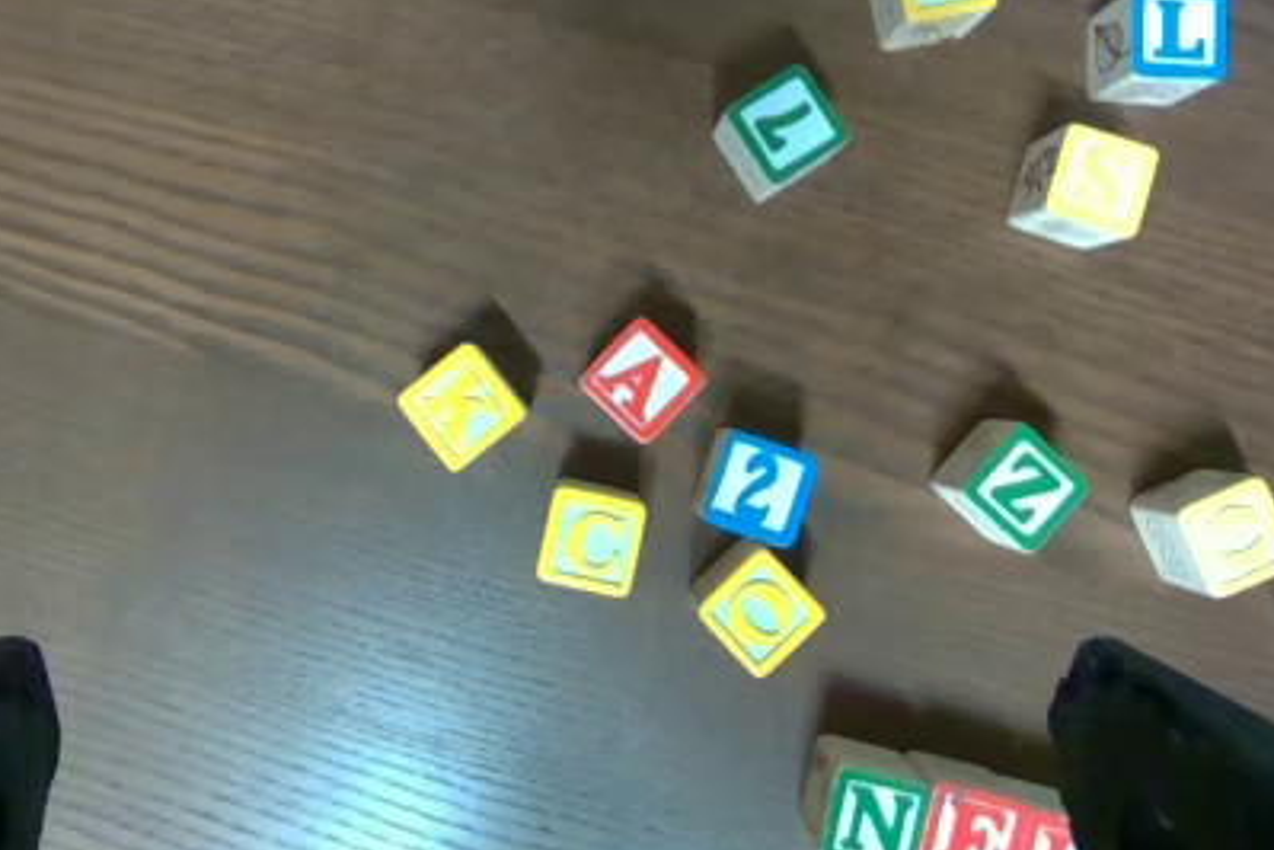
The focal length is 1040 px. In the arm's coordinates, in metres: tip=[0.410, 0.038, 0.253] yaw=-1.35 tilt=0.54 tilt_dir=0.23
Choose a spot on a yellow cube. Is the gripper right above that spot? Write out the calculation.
Yellow cube: at (461, 407)
Where the gripper would land: (543, 498)
Gap right in the picture ≈ -0.026 m
Gap up in the picture ≈ 0.030 m
Picture right, in the arm's axes = (cos(yaw), sin(yaw)) = (cos(-1.35), sin(-1.35)) = (0.219, -0.976)
Picture up, in the arm's axes = (-sin(yaw), cos(yaw)) = (0.976, 0.219)
Move = gap right × picture right + gap up × picture up = -0.026 × (0.219, -0.976) + 0.030 × (0.976, 0.219) = (0.024, 0.032) m
Goal = tip + move = (0.410, 0.038) + (0.024, 0.032) = (0.434, 0.070) m
Distance to move = √(0.024² + 0.032²) = 0.040 m
Lined up (within 0.02 m)? 0.040 ≥ 0.02, so no
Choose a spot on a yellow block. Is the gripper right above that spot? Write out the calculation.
Yellow block: at (595, 519)
Where the gripper would land: (543, 498)
Gap right in the picture ≈ 0.016 m
Gap up in the picture ≈ -0.005 m
Picture right, in the arm's axes = (cos(yaw), sin(yaw)) = (cos(-1.35), sin(-1.35)) = (0.219, -0.976)
Picture up, in the arm's axes = (-sin(yaw), cos(yaw)) = (0.976, 0.219)
Move = gap right × picture right + gap up × picture up = 0.016 × (0.219, -0.976) + (-0.005) × (0.976, 0.219) = (-0.001, -0.017) m
Goal = tip + move = (0.410, 0.038) + (-0.001, -0.017) = (0.409, 0.021) m
Distance to move = √((-0.001)² + (-0.017)²) = 0.017 m
Lined up (within 0.02 m)? 0.017 < 0.02, so yes
